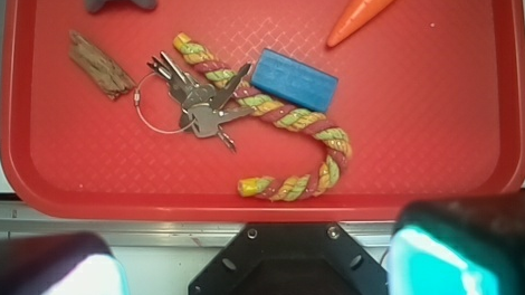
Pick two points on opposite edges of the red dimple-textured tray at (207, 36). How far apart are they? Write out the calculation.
True size: about 41.2 cm
Opposite edges: (6, 36), (524, 36)
Apparent size = 524 - 6 = 518 px
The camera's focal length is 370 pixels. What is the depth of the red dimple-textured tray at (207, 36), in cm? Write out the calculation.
Depth = focal length * true size / apparent size = 370 * 41.2 / 518 = 29.4 cm
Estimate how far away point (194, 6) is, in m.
0.30
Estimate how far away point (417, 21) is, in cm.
29.9
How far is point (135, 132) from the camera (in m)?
0.29
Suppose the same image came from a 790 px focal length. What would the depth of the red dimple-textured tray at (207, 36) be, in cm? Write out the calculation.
Depth = focal length * true size / apparent size = 790 * 41.2 / 518 = 62.8 cm
